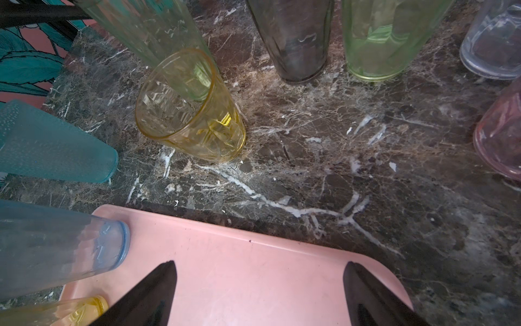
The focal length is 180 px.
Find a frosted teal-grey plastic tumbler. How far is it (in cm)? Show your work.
Position in the image: (46, 148)
Edge pixels: (53, 178), (61, 119)
Span in the image = sqrt((61 - 53)**2 + (178 - 119)**2) = 60 px
True span ~ 7.2 cm
Depth = focal length * true span / span in the image = 180 * 7.2 / 60 = 21.6 cm
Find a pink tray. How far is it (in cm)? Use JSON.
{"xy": [252, 279], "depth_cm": 17.6}
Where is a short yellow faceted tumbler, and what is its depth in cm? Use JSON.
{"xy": [171, 118], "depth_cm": 19.3}
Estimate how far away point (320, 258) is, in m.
0.161
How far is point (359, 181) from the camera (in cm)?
17.1
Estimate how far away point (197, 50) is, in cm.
15.9
